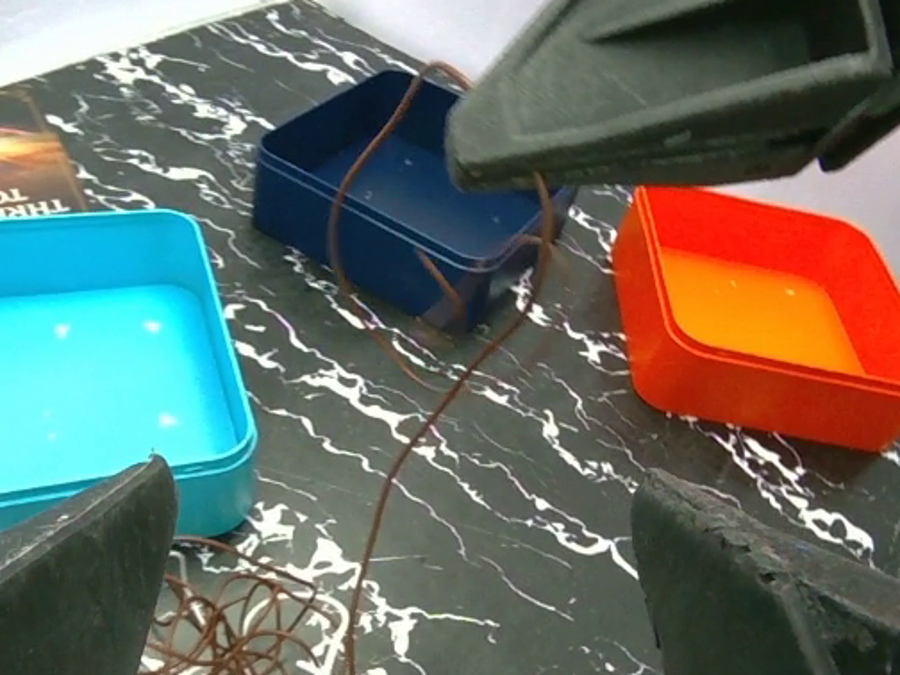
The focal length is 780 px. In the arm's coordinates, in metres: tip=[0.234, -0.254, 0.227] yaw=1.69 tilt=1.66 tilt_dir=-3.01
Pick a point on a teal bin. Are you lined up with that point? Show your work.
Teal bin: at (15, 350)
Spot straight below the gripper: below the image
Gap right in the image ≈ -0.178 m
Gap up in the image ≈ 0.222 m
Image right, in the arm's axes = (cos(yaw), sin(yaw)) = (cos(1.69), sin(1.69)) = (-0.119, 0.993)
Image up, in the arm's axes = (-sin(yaw), cos(yaw)) = (-0.993, -0.119)
Move = gap right · image right + gap up · image up = -0.178 · (-0.119, 0.993) + 0.222 · (-0.993, -0.119) = (-0.199, -0.203) m
Target = tip + move = (0.234, -0.254) + (-0.199, -0.203) = (0.035, -0.457) m
Distance to move = √((-0.199)² + (-0.203)²) = 0.284 m
Lined up (within 0.02 m)? 0.284 ≥ 0.02, so no
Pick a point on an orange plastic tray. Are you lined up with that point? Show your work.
Orange plastic tray: at (836, 377)
Spot straight below the gripper: below the image
Gap right in the image ≈ 0.294 m
Gap up in the image ≈ 0.240 m
Image right, in the arm's axes = (cos(yaw), sin(yaw)) = (cos(1.69), sin(1.69)) = (-0.119, 0.993)
Image up, in the arm's axes = (-sin(yaw), cos(yaw)) = (-0.993, -0.119)
Move = gap right · image right + gap up · image up = 0.294 · (-0.119, 0.993) + 0.240 · (-0.993, -0.119) = (-0.273, 0.263) m
Target = tip + move = (0.234, -0.254) + (-0.273, 0.263) = (-0.039, 0.009) m
Distance to move = √((-0.273)² + 0.263²) = 0.379 m
Lined up (within 0.02 m)? 0.379 ≥ 0.02, so no
